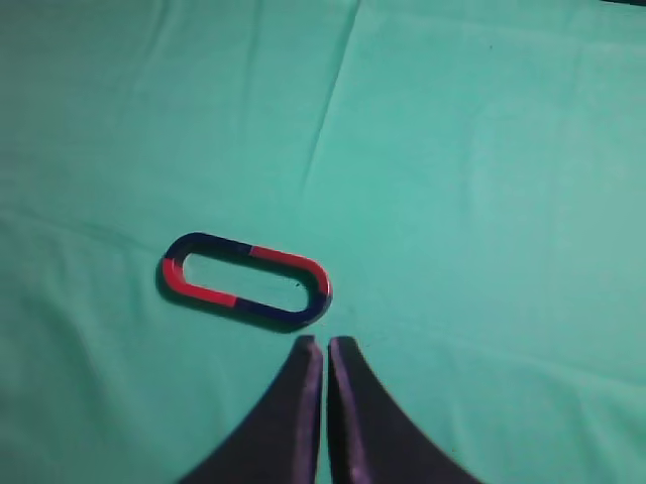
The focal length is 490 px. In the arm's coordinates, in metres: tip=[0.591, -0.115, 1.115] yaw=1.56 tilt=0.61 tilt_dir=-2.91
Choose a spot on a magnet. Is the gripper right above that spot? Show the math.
Magnet: pixel (270, 312)
Going straight down, the gripper lands at: (376, 309)
Gap right in the image ≈ -0.095 m
Gap up in the image ≈ -0.001 m
Image right, in the arm's axes = (cos(yaw), sin(yaw)) = (cos(1.56), sin(1.56)) = (0.011, 1.000)
Image up, in the arm's axes = (-sin(yaw), cos(yaw)) = (-1.000, 0.011)
Move = gap right · image right + gap up · image up = -0.095 · (0.011, 1.000) + (-0.001) · (-1.000, 0.011) = (0.000, -0.095) m
Target = tip + move = (0.591, -0.115) + (0.000, -0.095) = (0.591, -0.210) m
Distance to move = √(0.000² + (-0.095)²) = 0.095 m
Lined up (within 0.02 m)? 0.095 ≥ 0.02, so no
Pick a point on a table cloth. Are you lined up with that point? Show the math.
Table cloth: pixel (337, 91)
Going straight down, the gripper lands at: (376, 309)
Gap right in the image ≈ -0.035 m
Gap up in the image ≈ 0.226 m
Image right, in the arm's axes = (cos(yaw), sin(yaw)) = (cos(1.56), sin(1.56)) = (0.011, 1.000)
Image up, in the arm's axes = (-sin(yaw), cos(yaw)) = (-1.000, 0.011)
Move = gap right · image right + gap up · image up = -0.035 · (0.011, 1.000) + 0.226 · (-1.000, 0.011) = (-0.226, -0.033) m
Target = tip + move = (0.591, -0.115) + (-0.226, -0.033) = (0.365, -0.148) m
Distance to move = √((-0.226)² + (-0.033)²) = 0.228 m
Lined up (within 0.02 m)? 0.228 ≥ 0.02, so no
